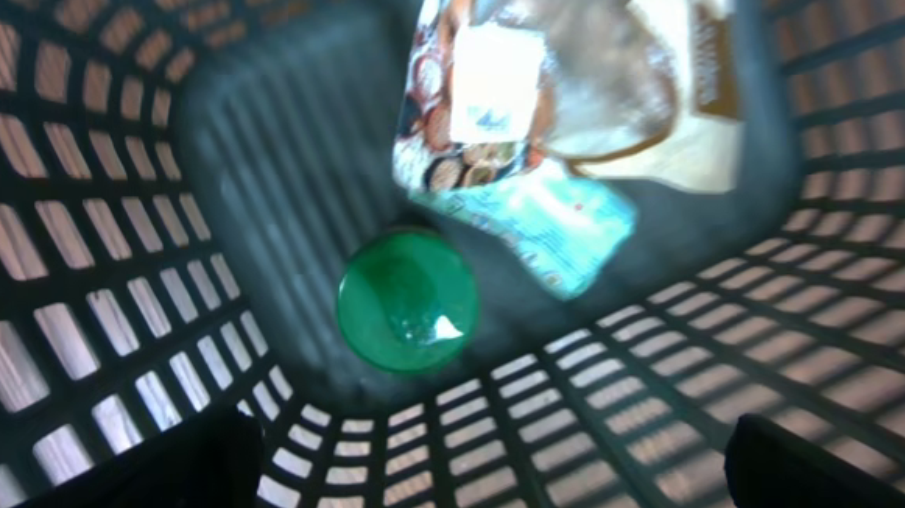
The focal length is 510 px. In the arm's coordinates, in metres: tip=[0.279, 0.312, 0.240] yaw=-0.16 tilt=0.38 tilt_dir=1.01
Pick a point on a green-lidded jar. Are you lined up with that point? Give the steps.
Green-lidded jar: pixel (410, 309)
Going straight down, the gripper lands at: (440, 298)
Gap right in the image ≈ -0.014 m
Gap up in the image ≈ -0.004 m
Image right, in the arm's axes = (cos(yaw), sin(yaw)) = (cos(-0.16), sin(-0.16)) = (0.987, -0.159)
Image up, in the arm's axes = (-sin(yaw), cos(yaw)) = (0.159, 0.987)
Move = gap right × image right + gap up × image up = -0.014 × (0.987, -0.159) + (-0.004) × (0.159, 0.987) = (-0.014, -0.002) m
Target = tip + move = (0.279, 0.312) + (-0.014, -0.002) = (0.265, 0.310) m
Length of the move = √((-0.014)² + (-0.002)²) = 0.014 m
Lined up (within 0.02 m)? 0.014 < 0.02, so yes
